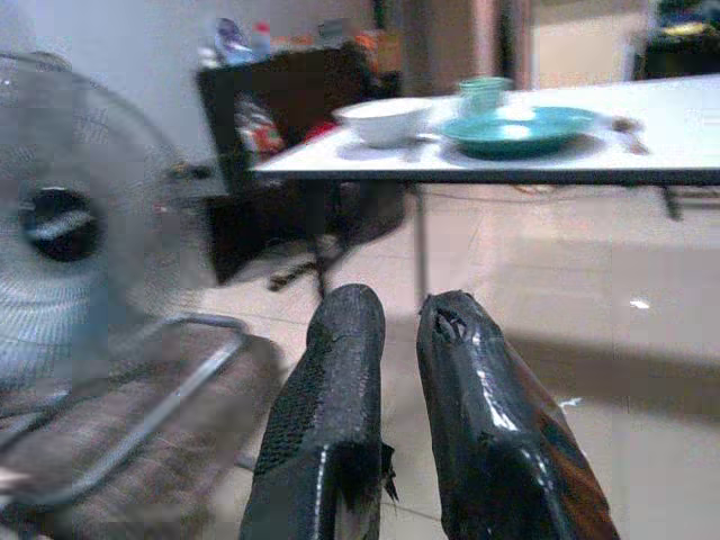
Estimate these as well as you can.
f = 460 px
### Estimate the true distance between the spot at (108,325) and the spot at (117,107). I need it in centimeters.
31.0 cm

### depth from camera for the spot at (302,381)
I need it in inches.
2.7 in

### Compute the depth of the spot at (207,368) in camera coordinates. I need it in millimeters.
737 mm

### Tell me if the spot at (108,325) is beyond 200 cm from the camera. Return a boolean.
False

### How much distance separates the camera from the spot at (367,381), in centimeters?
6.6 cm

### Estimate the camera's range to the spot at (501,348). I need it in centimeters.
7.0 cm

